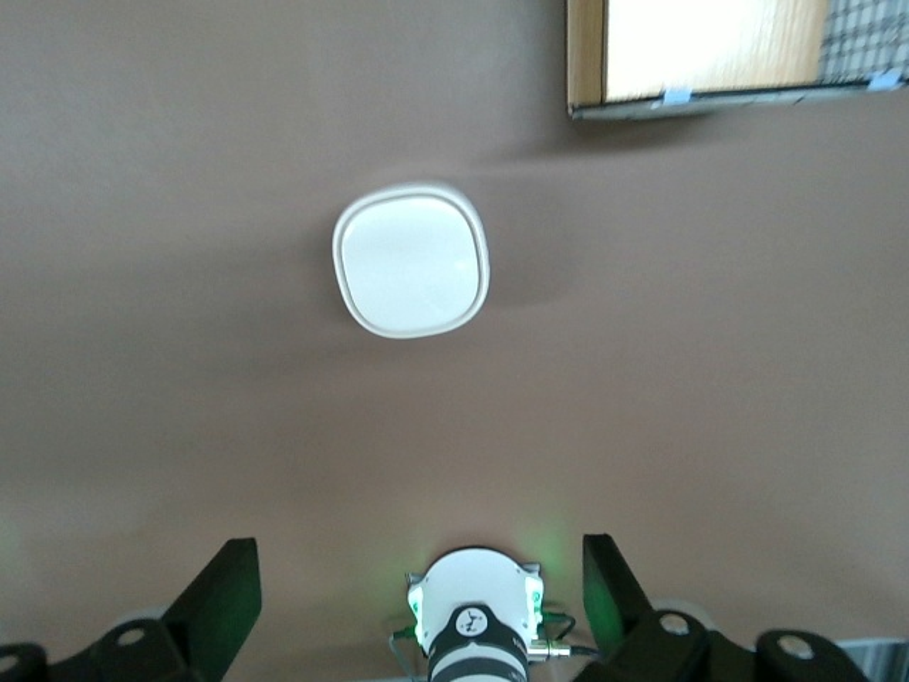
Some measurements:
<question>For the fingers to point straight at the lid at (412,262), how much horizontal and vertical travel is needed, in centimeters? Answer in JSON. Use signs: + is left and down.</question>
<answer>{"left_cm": 3.3, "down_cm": -8.0}</answer>
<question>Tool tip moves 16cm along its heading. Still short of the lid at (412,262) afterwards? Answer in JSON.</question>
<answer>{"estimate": true}</answer>
